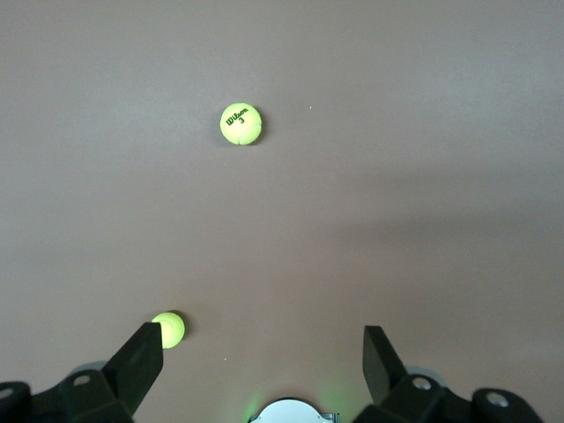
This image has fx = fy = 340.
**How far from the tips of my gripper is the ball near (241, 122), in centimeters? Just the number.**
44.3

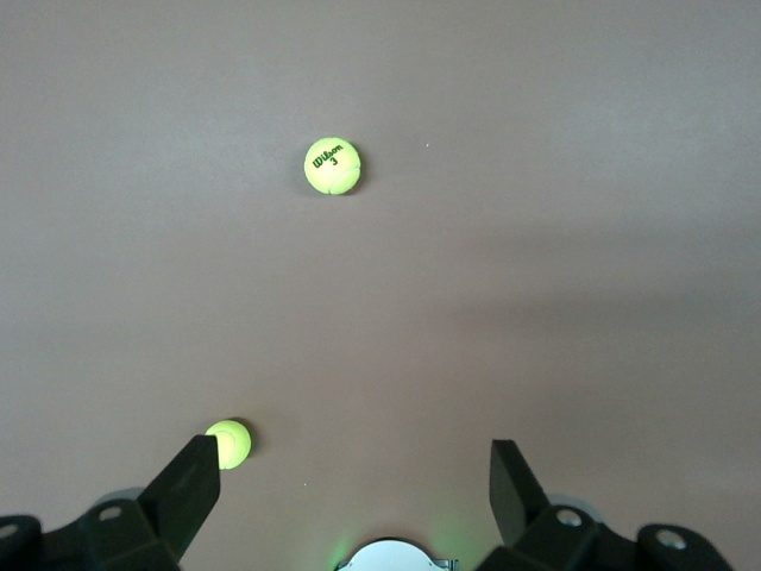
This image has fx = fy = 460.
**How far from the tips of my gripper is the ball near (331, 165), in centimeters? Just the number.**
43.7

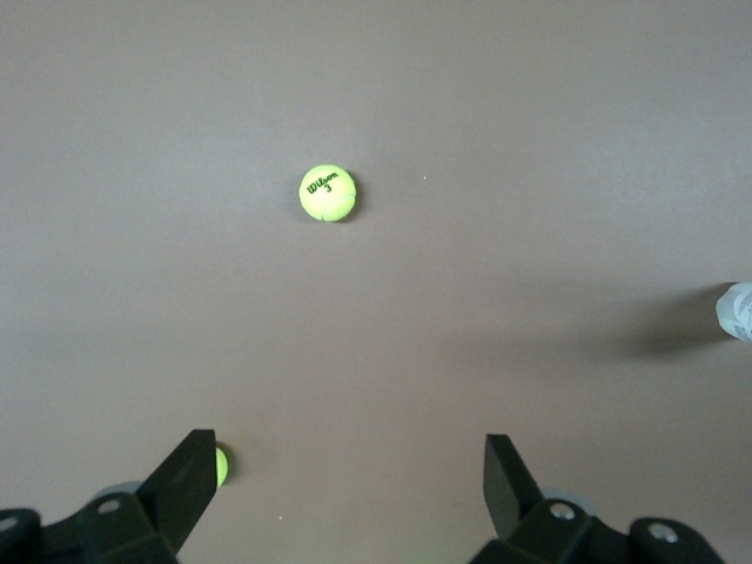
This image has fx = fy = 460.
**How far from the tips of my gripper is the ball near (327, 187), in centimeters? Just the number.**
41.6

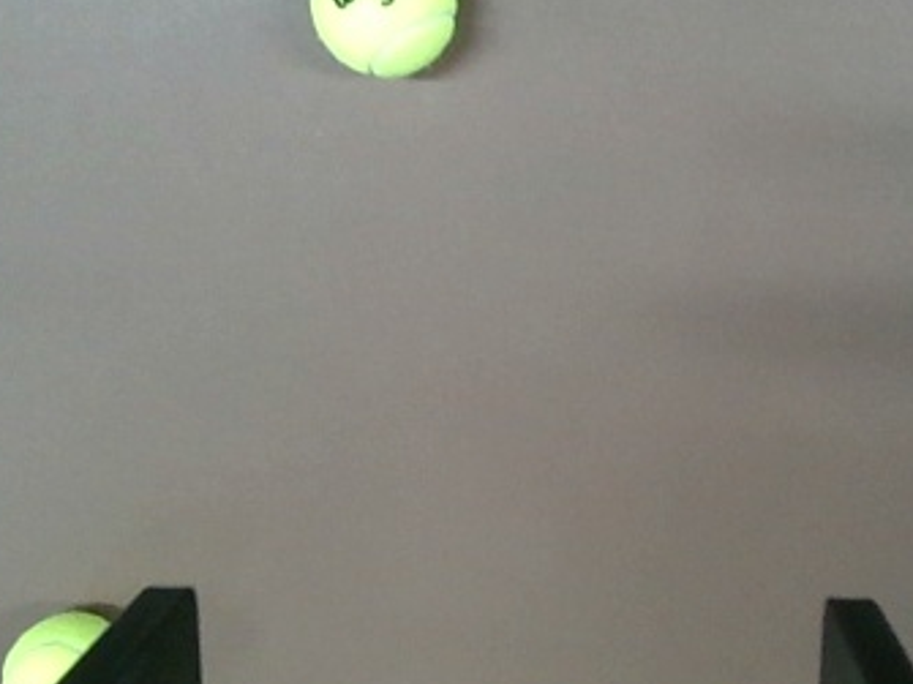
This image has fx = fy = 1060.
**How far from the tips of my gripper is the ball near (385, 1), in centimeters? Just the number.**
37.3

